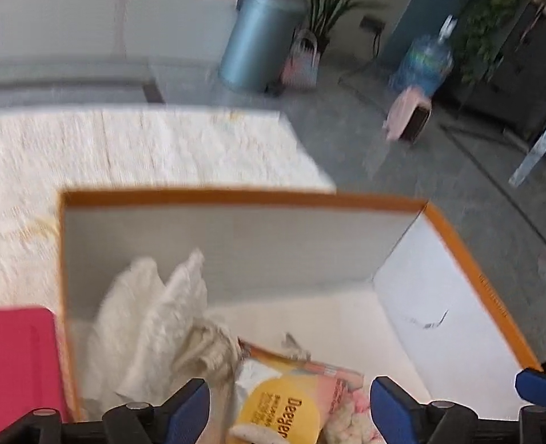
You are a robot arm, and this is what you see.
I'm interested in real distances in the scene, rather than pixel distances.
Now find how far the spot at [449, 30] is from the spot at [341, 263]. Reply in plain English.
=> Straight-line distance, the spot at [341, 263] to the spot at [449, 30]: 2234 mm.
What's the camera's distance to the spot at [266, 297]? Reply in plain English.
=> The estimated depth of the spot at [266, 297] from the camera is 350 mm.
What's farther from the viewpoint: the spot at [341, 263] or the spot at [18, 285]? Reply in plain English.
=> From the camera's viewpoint, the farther of the spot at [341, 263] and the spot at [18, 285] is the spot at [341, 263].
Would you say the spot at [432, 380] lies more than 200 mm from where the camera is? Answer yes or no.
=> yes
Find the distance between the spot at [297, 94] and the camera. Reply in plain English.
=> The estimated depth of the spot at [297, 94] from the camera is 1784 mm.
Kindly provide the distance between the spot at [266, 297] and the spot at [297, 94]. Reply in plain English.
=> In the real scene, the spot at [266, 297] and the spot at [297, 94] are separated by 1564 mm, point to point.
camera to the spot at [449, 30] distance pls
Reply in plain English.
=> The distance from the camera to the spot at [449, 30] is 2069 mm.
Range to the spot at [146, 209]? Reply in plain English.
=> Measured from the camera, the spot at [146, 209] is 239 mm away.
